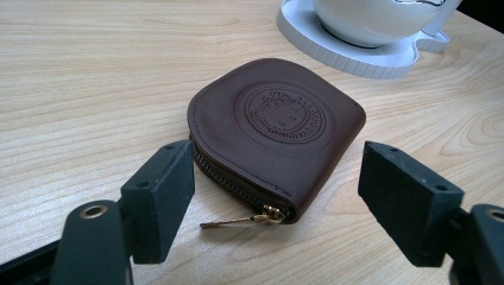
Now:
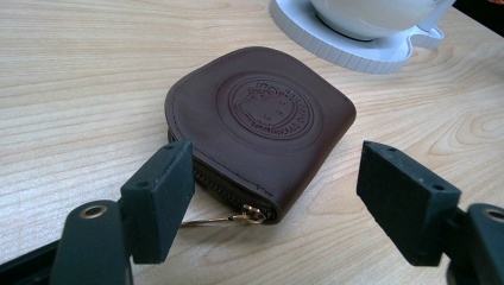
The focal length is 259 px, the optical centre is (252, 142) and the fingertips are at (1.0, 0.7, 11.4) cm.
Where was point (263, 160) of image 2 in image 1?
[281, 162]
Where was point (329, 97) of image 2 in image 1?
[340, 103]
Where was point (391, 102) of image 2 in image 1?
[400, 106]
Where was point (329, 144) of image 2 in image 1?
[342, 147]
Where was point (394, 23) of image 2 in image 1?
[398, 29]
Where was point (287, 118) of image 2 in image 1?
[300, 123]
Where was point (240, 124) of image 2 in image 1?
[257, 130]
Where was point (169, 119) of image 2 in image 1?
[192, 127]
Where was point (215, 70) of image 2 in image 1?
[231, 81]
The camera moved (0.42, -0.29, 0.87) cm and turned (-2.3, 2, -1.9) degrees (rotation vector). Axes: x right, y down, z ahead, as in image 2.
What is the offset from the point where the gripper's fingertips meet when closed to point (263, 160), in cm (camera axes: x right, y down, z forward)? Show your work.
Same point in image 1: (281, 162)
Lens distortion: small
Without the rotation = (281, 162) rotated by (2.3, -2, 1.9) degrees = (271, 152)
Disparity in x = 271 - 263 = 8 px, too small to triangulate
Depth ≈ 12.2 cm
Right of the camera = (x - centre x) × depth / focal length = (263 - 252) × 12.2 / 259 = 0.5 cm
Down from the camera = (y - centre y) × depth / focal length = (160 - 142) × 12.2 / 259 = 0.8 cm
Offset = (right, down, depth) - fingertips = (0.5, 0.8, 12.2) - (1.0, 0.7, 11.4) = (-0.5, 0.1, 0.8) cm
Is that point where the fingertips would close? maybe
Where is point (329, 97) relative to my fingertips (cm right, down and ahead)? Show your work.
Same point in image 1: (340, 103)
Lens distortion: small
Without the rotation = (340, 103) rotated by (2.3, -2, 1.9) degrees = (332, 96)
Disparity in x = 332 - 329 = 3 px, too small to triangulate
Depth ≈ 16.3 cm
Right of the camera = (x - centre x) × depth / focal length = (329 - 252) × 16.3 / 259 = 4.8 cm
Down from the camera = (y - centre y) × depth / focal length = (97 - 142) × 16.3 / 259 = -2.8 cm
Offset = (right, down, depth) - fingertips = (4.8, -2.8, 16.3) - (1.0, 0.7, 11.4) = (3.8, -3.5, 4.9) cm
Is that point where the fingertips would close? no
